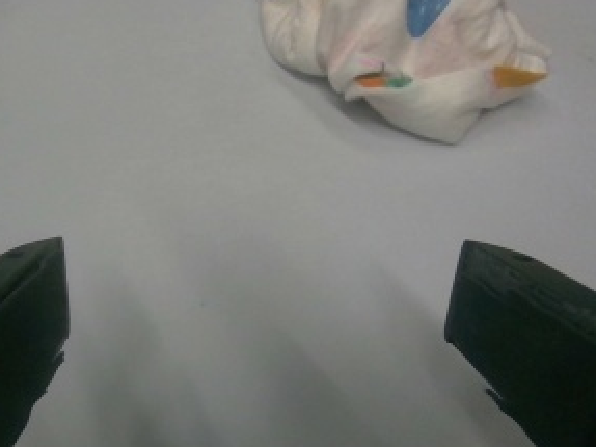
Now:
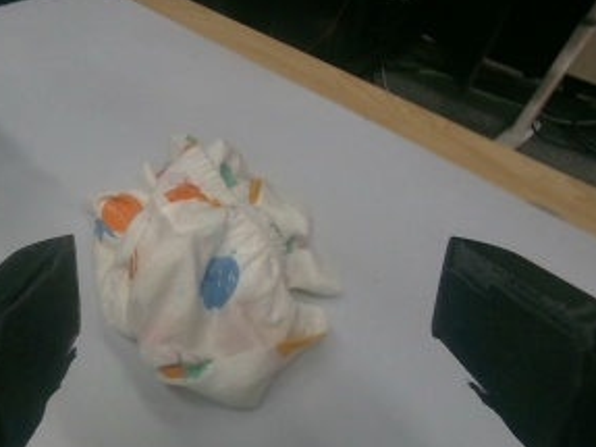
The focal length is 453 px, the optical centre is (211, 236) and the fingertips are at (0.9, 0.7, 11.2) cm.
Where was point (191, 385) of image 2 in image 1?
[390, 97]
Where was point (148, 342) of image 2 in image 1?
[343, 55]
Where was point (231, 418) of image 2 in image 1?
[426, 153]
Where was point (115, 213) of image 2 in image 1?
out of view
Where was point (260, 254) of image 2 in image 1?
out of view
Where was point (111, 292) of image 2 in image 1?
[295, 19]
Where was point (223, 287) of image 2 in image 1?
[430, 7]
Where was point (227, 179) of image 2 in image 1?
out of view
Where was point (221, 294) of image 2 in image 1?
[425, 17]
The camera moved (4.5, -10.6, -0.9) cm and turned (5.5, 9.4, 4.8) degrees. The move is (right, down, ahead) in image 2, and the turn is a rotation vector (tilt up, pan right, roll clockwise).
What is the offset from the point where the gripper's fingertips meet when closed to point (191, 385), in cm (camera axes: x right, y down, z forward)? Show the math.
In image 1: (390, 97)
Lens distortion: small
Without the rotation = (390, 97) rotated by (-5.5, -9.4, -4.8) degrees = (296, 138)
Shift in y = 138 − 385 = -247 px
Pixels from centre = 138 − 236 = -98 px
Depth = (focal length × move down − pixels from centre × move ahead) ÷ shift = (453 × (-10.6) − (-98) × (-0.9)) ÷ (-247) = (-4801.8 − 88.2) ÷ (-247) = -4890 ÷ (-247) = 19.8 cm
Right of the camera = (x − centre x) × depth ÷ focal length = (191 − 211) × 19.8 ÷ 453 = -0.9 cm
Down from the camera = (y − centre y) × depth ÷ focal length = (385 − 236) × 19.8 ÷ 453 = 6.5 cm
From the fingertips = (right, down, depth) − fingertips = (-0.9, 6.5, 19.8) − (0.9, 0.7, 11.2) = (-1.8, 5.8, 8.6) cm
Between the fingers? no
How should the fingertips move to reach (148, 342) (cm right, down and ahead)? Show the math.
In image 1: (343, 55)
Lens distortion: small
Without the rotation = (343, 55) rotated by (-5.5, -9.4, -4.8) degrees = (250, 102)
Shift in y = 102 − 342 = -240 px
Pixels from centre = 102 − 236 = -134 px
Depth = (focal length × move down − pixels from centre × move ahead) ÷ shift = (453 × (-10.6) − (-134) × (-0.9)) ÷ (-240) = (-4801.8 − 120.6) ÷ (-240) = -4922.4 ÷ (-240) = 20.5 cm
Right of the camera = (x − centre x) × depth ÷ focal length = (148 − 211) × 20.5 ÷ 453 = -2.9 cm
Down from the camera = (y − centre y) × depth ÷ focal length = (342 − 236) × 20.5 ÷ 453 = 4.8 cm
From the fingertips = (right, down, depth) − fingertips = (-2.9, 4.8, 20.5) − (0.9, 0.7, 11.2) = (-3.8, 4.1, 9.3) cm
Between the fingers? no
